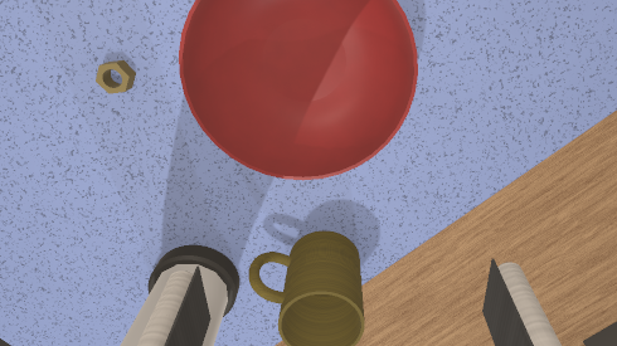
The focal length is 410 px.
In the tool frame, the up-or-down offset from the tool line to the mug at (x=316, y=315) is 25.0 cm down.
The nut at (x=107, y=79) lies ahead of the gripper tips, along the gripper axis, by 25.0 cm.
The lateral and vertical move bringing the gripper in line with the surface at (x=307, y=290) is 3.1 cm to the left and 17.6 cm down.
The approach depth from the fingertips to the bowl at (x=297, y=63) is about 25.5 cm.
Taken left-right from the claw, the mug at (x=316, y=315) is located 2.7 cm to the left.
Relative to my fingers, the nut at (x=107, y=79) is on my left.
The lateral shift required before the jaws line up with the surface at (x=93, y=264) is 26.2 cm to the left.
